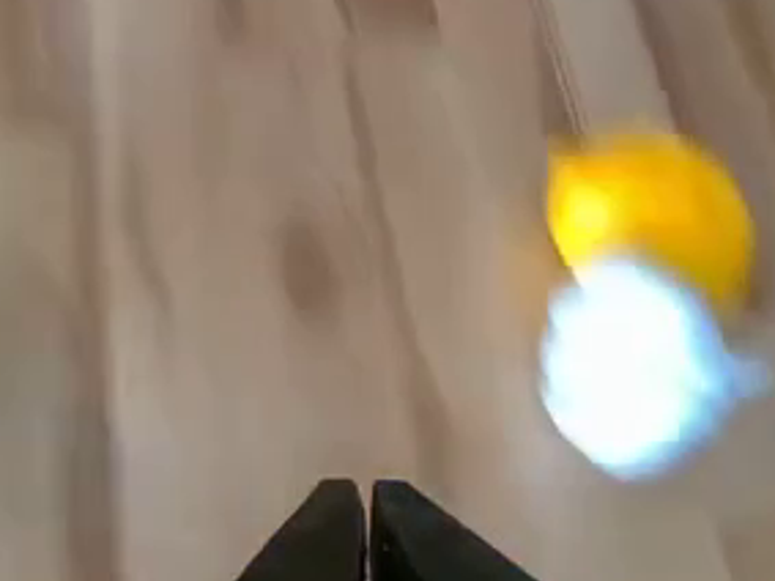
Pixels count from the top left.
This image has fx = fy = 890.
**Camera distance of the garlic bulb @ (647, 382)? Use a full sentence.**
The range from the camera to the garlic bulb @ (647, 382) is 24.2 cm.

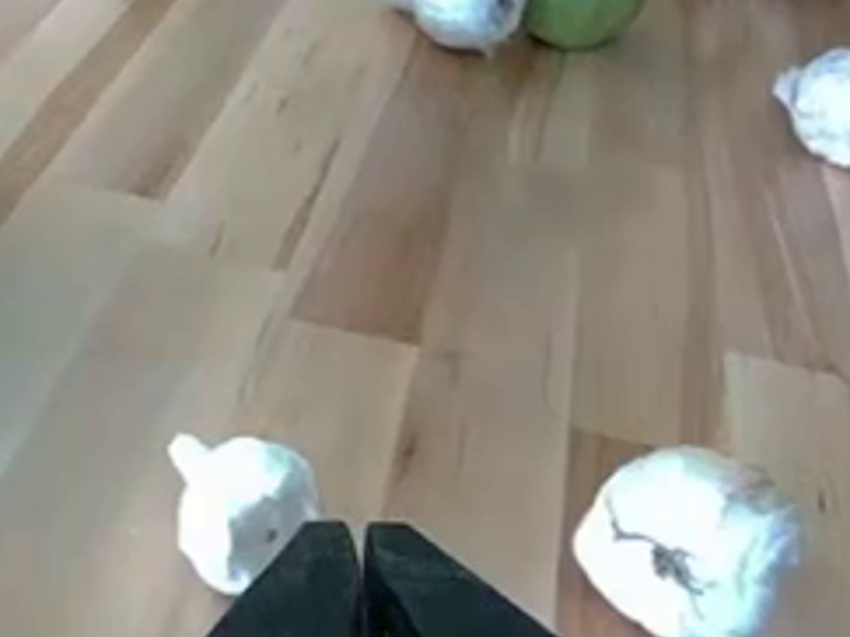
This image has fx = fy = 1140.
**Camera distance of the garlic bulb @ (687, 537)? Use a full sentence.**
The range from the camera to the garlic bulb @ (687, 537) is 23.2 cm.

